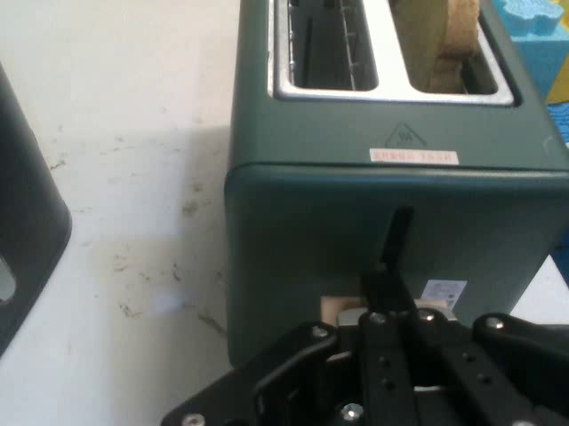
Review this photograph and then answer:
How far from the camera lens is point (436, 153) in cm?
18.5

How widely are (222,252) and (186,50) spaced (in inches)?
9.43

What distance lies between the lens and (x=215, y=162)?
40.4cm

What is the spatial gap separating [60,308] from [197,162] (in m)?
0.14

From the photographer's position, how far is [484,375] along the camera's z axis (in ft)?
0.36

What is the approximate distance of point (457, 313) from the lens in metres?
0.24

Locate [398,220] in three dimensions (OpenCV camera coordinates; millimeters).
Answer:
(40, 3, 191)

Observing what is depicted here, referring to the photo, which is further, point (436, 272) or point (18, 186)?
point (18, 186)

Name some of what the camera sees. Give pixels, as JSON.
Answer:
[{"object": "pale lever knob", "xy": [342, 309]}]

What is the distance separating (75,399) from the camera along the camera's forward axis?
0.916 feet

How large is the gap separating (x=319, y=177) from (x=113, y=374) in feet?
0.59

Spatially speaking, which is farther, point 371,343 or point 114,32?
point 114,32

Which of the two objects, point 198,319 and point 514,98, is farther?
point 198,319

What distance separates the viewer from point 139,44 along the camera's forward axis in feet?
1.65

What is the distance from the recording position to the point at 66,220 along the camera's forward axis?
342mm

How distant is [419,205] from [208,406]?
0.11m

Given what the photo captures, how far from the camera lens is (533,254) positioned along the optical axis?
0.679ft

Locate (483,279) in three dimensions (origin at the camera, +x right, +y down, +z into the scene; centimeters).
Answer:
(8.0, 2.7, 21.9)
